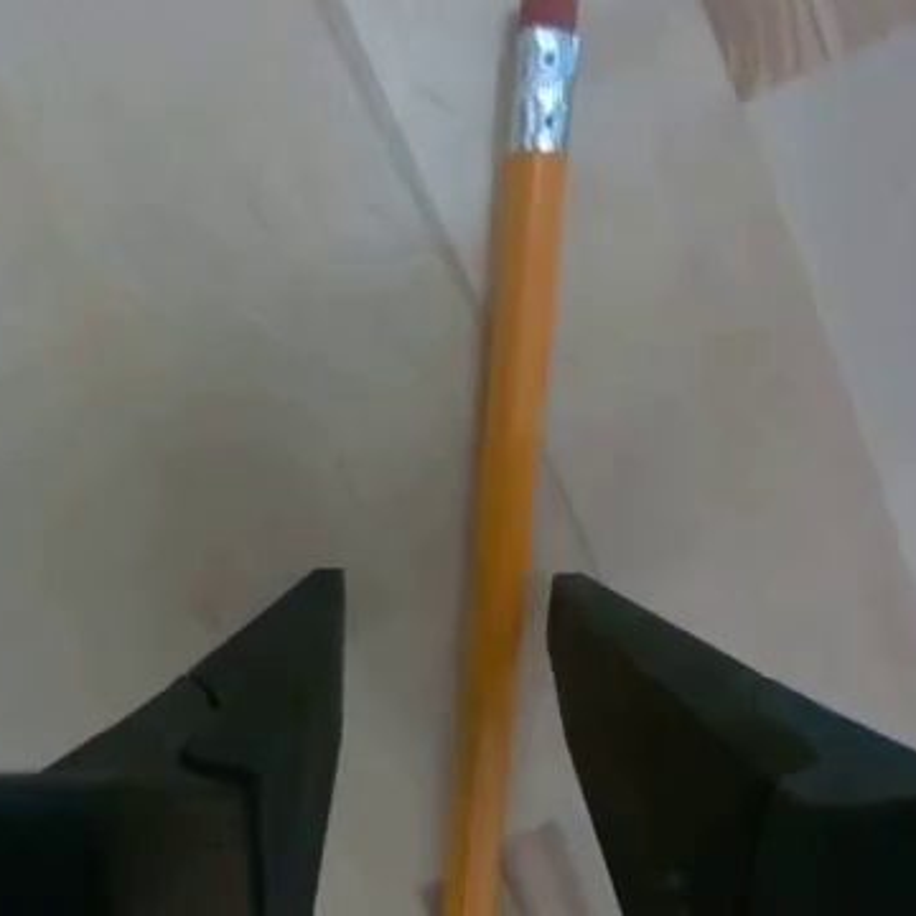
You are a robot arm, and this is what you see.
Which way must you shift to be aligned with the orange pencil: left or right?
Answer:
right
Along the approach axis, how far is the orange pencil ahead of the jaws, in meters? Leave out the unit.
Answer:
0.009
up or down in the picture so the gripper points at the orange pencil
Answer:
up
